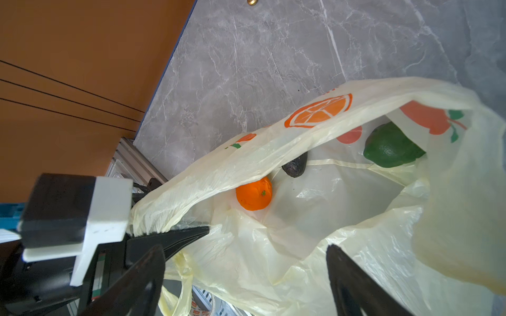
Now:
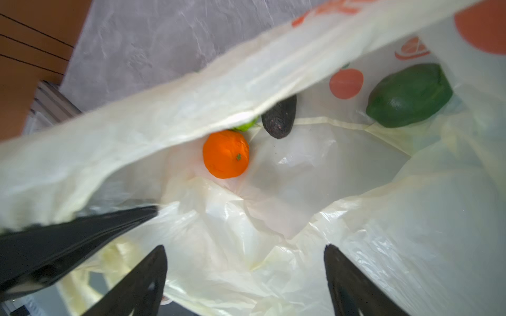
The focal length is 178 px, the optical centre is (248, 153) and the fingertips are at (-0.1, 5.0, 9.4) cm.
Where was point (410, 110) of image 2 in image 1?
[395, 155]
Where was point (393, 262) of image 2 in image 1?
[382, 280]
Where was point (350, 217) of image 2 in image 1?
[348, 244]
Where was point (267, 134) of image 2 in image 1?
[285, 174]
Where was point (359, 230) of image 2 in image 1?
[355, 255]
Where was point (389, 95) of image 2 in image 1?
[378, 143]
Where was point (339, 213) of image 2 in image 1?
[340, 240]
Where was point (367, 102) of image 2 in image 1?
[364, 147]
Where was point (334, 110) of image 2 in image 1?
[340, 153]
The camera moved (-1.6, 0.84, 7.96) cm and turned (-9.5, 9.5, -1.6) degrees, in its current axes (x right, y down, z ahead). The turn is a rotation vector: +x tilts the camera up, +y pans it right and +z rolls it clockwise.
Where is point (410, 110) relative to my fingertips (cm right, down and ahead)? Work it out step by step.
In image 1: (395, 155)
Lens distortion: small
Corrected for the turn = (395, 155) rotated by (9.5, -9.5, 1.6) degrees = (352, 130)
Parallax in x = 352 - 410 = -58 px
Pixels from centre = 352 - 248 = 104 px
Depth = (focal length * move right - pixels from centre * move ahead) / parallax = (178 * (-1.6) - 104 * 7.96) / (-58) = (-284.8 - 827.84) / (-58) = -1112.64 / (-58) = 19.2 cm
Right of the camera ≈ 17.6 cm
Down from the camera ≈ -4.3 cm
From the fingertips = (right, down, depth) - fingertips = (17.6, -4.3, 19.2) - (-0.1, 5.0, 9.4) = (17.7, -9.3, 9.8) cm
Between the fingers? no
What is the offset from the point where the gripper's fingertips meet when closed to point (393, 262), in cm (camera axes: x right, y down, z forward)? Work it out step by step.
In image 1: (382, 280)
Lens distortion: small
Corrected for the turn = (382, 280) rotated by (9.5, -9.5, 1.6) degrees = (329, 233)
Parallax in x = 329 - 393 = -64 px
Pixels from centre = 329 - 248 = 81 px
Depth = (focal length * move right - pixels from centre * move ahead) / parallax = (178 * (-1.6) - 81 * 7.96) / (-64) = (-284.8 - 644.76) / (-64) = -929.56 / (-64) = 14.5 cm
Right of the camera ≈ 11.9 cm
Down from the camera ≈ 8.4 cm
From the fingertips = (right, down, depth) - fingertips = (11.9, 8.4, 14.5) - (-0.1, 5.0, 9.4) = (12.0, 3.4, 5.1) cm
Between the fingers? no
